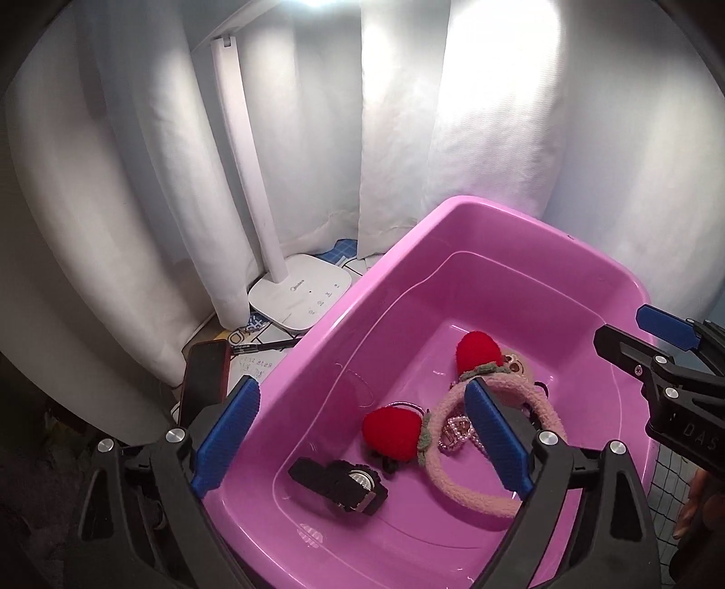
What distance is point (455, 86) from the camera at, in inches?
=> Around 7.8 in
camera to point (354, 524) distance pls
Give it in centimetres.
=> Around 22.4 cm
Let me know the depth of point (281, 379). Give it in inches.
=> Around 5.8 in
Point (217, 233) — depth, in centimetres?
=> Around 29.1 cm
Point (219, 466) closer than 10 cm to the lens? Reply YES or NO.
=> YES
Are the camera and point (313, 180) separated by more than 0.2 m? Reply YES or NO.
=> YES
